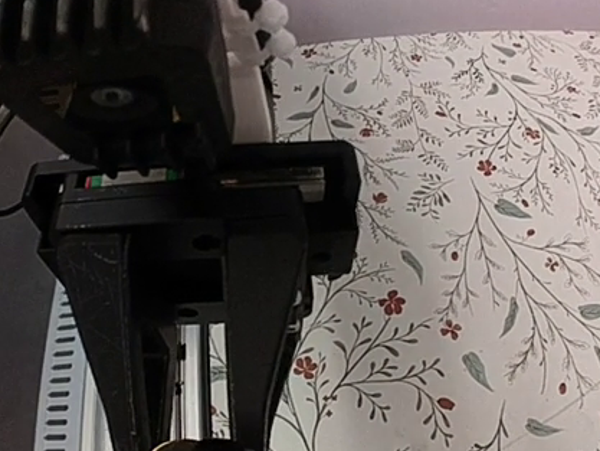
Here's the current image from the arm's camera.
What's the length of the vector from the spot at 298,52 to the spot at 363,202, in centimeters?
24.0
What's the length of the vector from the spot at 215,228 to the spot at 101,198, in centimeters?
3.3
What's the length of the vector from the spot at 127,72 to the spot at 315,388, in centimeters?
27.9
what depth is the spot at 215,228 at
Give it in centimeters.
12.6
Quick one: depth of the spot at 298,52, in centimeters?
54.8
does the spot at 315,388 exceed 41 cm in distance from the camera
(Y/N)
N.
